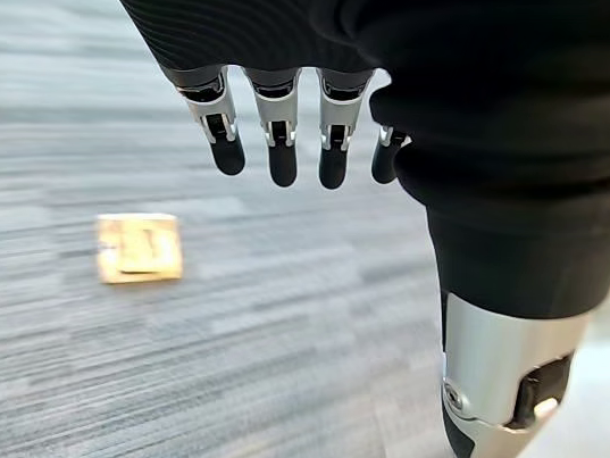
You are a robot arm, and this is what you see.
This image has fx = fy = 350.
Query: Is the spot at pixel <385, 123> nearer the camera than the spot at pixel <256, 230>, or is it the reverse?
Result: That would be the spot at pixel <385, 123>.
Query: Based on this photo, what's the distance between the spot at pixel <256, 230> and the spot at pixel <385, 123>? A rough figure will do.
Result: Straight line: 60cm.
Query: How far back from the lens is the spot at pixel <575, 219>? A rough figure will do.
Result: About 5cm from the camera.
Query: Say the depth of the spot at pixel <190, 357>. A rough figure will do.
Result: The camera is 55cm from the spot at pixel <190, 357>.
Query: what depth is the spot at pixel <92, 163> at
A rough figure will do.
Result: Roughly 59cm.
Query: What's the spatial distance between the spot at pixel <39, 321> and the spot at pixel <92, 163>? A rough figure will do.
Result: approx 26cm
Query: what is distance of the spot at pixel <126, 436> to the camera
A rough figure will do.
Result: 48cm from the camera.
